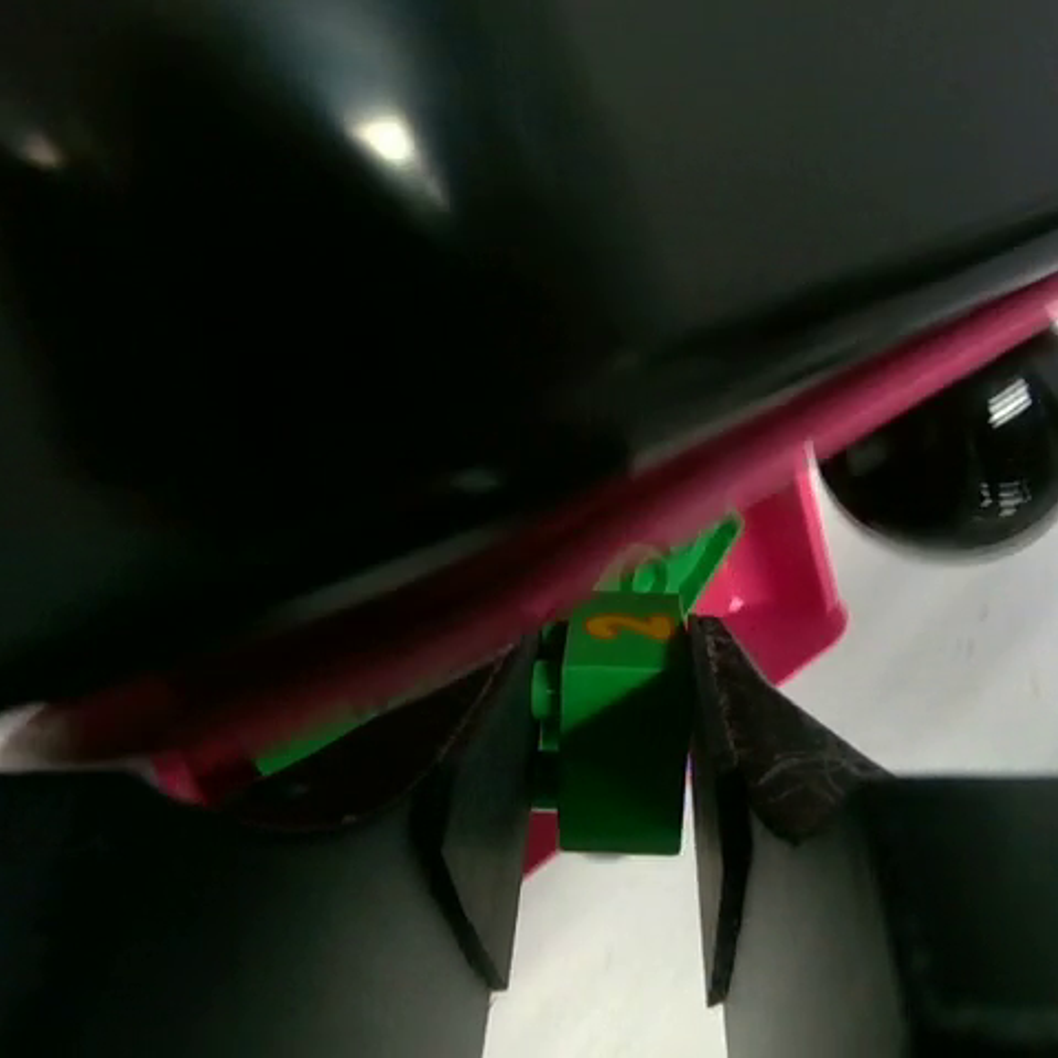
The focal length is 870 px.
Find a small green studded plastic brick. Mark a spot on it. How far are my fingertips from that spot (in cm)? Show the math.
Where the fingertips would meet: at (613, 635), depth ≈ 14.9 cm
Small green studded plastic brick: at (629, 682), depth ≈ 11.6 cm
Forward = object depth − fingertip depth = 11.6 − 14.9 = -3.3 cm
Right of the fingertips ≈ 0.3 cm
Down from the fingertips ≈ 0.3 cm
Straight-line distance = √(forward² + right² + down²) = √((-3.3)² + 0.3² + 0.3²) = 3.3 cm
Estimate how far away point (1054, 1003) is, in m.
0.03
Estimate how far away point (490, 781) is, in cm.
9.3
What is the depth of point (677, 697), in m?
0.12
